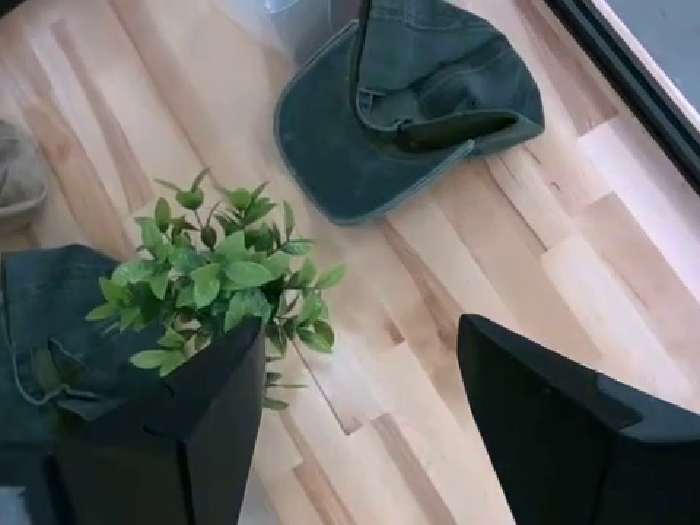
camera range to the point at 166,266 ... 295 millimetres
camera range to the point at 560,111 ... 430 millimetres
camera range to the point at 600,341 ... 404 millimetres
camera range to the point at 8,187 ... 457 millimetres
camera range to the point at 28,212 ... 455 millimetres
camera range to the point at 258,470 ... 418 millimetres
